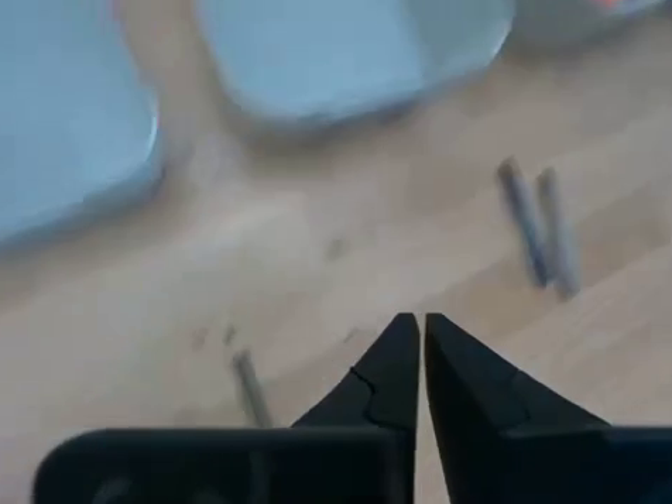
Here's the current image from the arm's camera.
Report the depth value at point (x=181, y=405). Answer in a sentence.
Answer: The distance from the camera to point (x=181, y=405) is 25.1 cm.
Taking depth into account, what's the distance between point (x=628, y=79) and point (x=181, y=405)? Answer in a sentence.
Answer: distance from point (x=628, y=79) to point (x=181, y=405) is roughly 37.5 cm
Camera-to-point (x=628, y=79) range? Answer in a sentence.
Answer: Point (x=628, y=79) appears at a camera distance of 32.2 cm.
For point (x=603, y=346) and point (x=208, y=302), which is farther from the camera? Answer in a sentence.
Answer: Of point (x=603, y=346) and point (x=208, y=302), the more remote from the camera is point (x=603, y=346).
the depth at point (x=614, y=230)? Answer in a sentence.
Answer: The photo places point (x=614, y=230) at a depth of 31.5 cm.
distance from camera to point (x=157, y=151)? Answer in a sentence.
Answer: The distance from the camera to point (x=157, y=151) is 24.9 cm.
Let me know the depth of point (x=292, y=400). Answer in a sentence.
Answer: Point (x=292, y=400) lies at roughly 26.3 cm from the camera.
